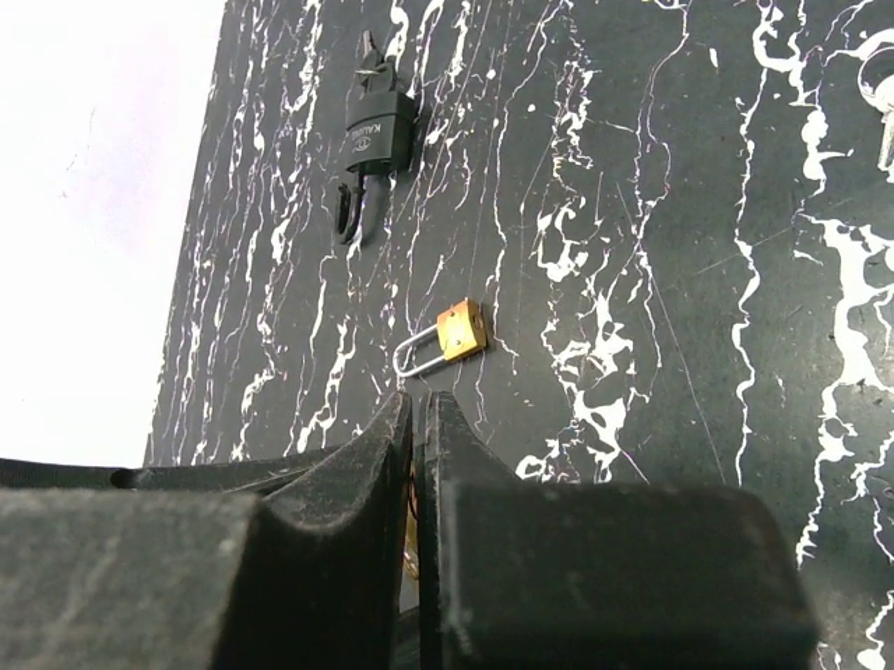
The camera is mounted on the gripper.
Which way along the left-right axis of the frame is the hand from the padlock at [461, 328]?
left

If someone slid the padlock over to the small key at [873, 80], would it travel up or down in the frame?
up

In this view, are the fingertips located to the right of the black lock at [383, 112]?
yes

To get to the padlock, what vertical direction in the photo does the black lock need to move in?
down

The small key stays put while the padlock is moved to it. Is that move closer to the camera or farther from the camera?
closer

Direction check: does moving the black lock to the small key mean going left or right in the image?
right

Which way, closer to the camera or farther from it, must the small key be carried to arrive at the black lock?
farther

